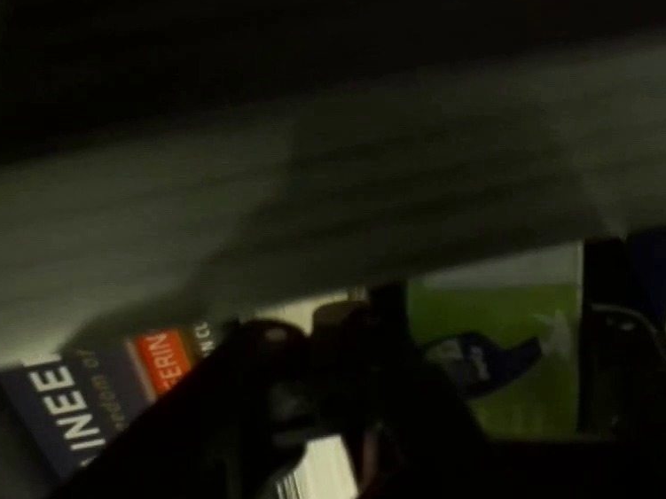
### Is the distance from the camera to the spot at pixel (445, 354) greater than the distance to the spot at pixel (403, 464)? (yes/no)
yes

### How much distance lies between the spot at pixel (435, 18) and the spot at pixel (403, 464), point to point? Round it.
The distance is about 2 inches.

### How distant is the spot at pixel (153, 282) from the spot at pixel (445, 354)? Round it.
Approximately 3 inches.

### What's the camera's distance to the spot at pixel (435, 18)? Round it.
3 inches, roughly.

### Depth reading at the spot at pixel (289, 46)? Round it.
Looks like 3 inches.

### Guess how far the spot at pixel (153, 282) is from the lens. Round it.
3 inches, roughly.

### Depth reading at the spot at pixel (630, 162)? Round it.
Looks like 3 inches.

